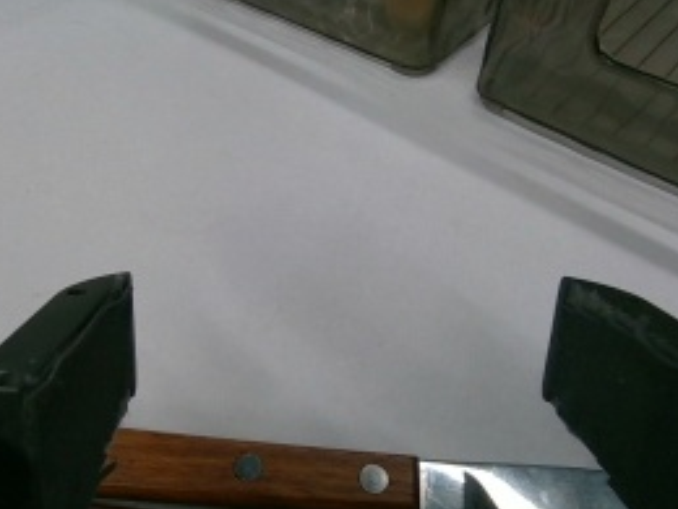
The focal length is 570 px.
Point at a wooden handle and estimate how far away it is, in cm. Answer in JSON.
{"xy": [176, 468], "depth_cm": 12.2}
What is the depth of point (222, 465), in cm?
12.2
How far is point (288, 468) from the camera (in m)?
0.122
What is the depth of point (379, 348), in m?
0.147
